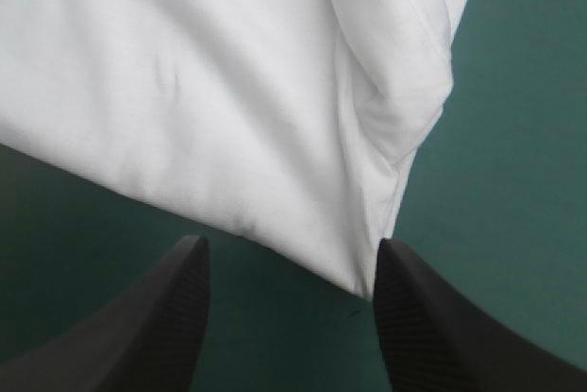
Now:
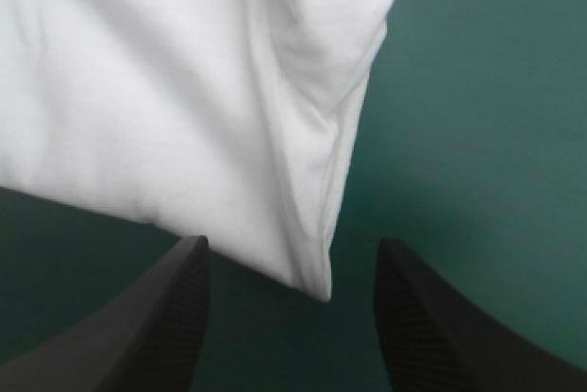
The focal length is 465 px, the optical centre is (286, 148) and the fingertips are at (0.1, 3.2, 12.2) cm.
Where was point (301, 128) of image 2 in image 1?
[374, 172]
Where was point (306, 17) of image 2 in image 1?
[390, 95]
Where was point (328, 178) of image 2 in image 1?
[391, 210]
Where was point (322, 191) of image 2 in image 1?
[384, 219]
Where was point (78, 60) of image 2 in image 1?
[203, 107]
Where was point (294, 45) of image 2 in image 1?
[376, 113]
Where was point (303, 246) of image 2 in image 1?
[369, 259]
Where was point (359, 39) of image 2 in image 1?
[425, 113]
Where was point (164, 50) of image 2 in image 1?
[271, 106]
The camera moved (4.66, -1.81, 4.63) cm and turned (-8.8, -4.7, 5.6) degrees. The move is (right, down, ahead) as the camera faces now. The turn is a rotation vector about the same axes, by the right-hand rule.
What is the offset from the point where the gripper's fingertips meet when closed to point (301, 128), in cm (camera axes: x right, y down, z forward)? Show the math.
Match in image 1: (374, 172)
Lens distortion: small
Without the rotation = (374, 172) rotated by (8.8, 4.7, -5.6) degrees = (413, 89)
Parallax in x = 413 - 301 = 112 px
Pixels from centre = 413 - 286 = 127 px
Depth = (focal length * move right - pixels from centre * move ahead) / parallax = (465 * 4.66 - 127 * 4.63) / 112 = (2166.9 - 588.01) / 112 = 1578.89 / 112 = 14.1 cm
Right of the camera = (x - centre x) * depth / focal length = (301 - 286) * 14.1 / 465 = 0.5 cm
Down from the camera = (y - centre y) * depth / focal length = (128 - 148) * 14.1 / 465 = -0.6 cm
From the fingertips = (right, down, depth) - fingertips = (0.5, -0.6, 14.1) - (0.1, 3.2, 12.2) = (0.4, -3.8, 1.9) cm
Between the fingers? no
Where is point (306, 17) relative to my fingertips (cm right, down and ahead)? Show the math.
Match in image 1: (390, 95)
Lens distortion: small
Without the rotation = (390, 95) rotated by (8.8, 4.7, -5.6) degrees = (425, 6)
Parallax in x = 425 - 306 = 119 px
Pixels from centre = 425 - 286 = 139 px
Depth = (focal length * move right - pixels from centre * move ahead) / parallax = (465 * 4.66 - 139 * 4.63) / 119 = (2166.9 - 643.57) / 119 = 1523.33 / 119 = 12.8 cm
Right of the camera = (x - centre x) * depth / focal length = (306 - 286) * 12.8 / 465 = 0.6 cm
Down from the camera = (y - centre y) * depth / focal length = (17 - 148) * 12.8 / 465 = -3.6 cm
From the fingertips = (right, down, depth) - fingertips = (0.6, -3.6, 12.8) - (0.1, 3.2, 12.2) = (0.5, -6.8, 0.6) cm
Between the fingers? no
